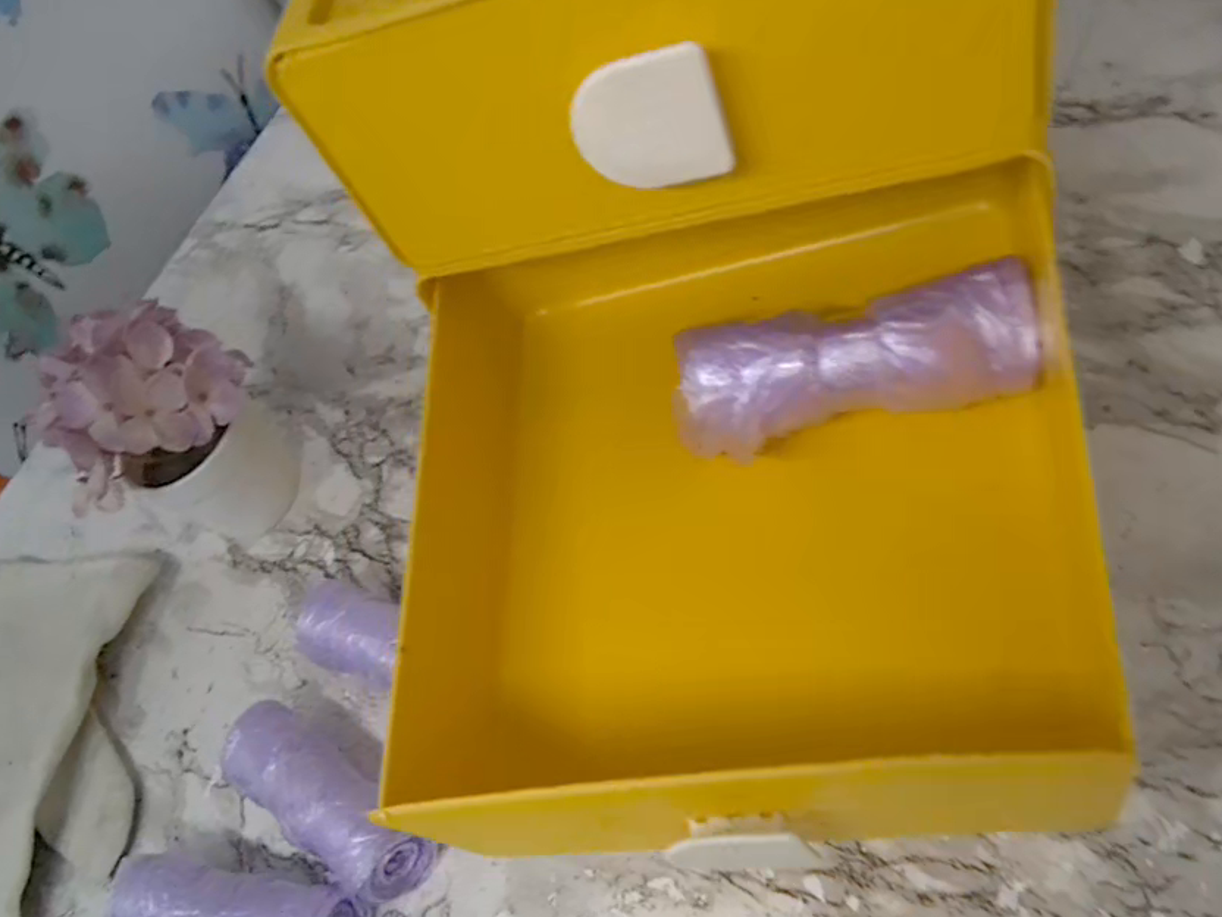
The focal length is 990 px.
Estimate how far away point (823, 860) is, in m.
0.34
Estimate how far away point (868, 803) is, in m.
0.24
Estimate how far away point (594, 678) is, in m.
0.31
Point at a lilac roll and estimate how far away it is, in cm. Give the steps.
Pixel: (942, 347)
Edges: (678, 403), (1038, 322)
Apparent size = √((1038 - 678)² + (403 - 322)²) = 369 px
Physical size ≈ 10.3 cm
Distance = focal length × physical size / apparent size = 990 × 10.3 / 369 = 27.6 cm
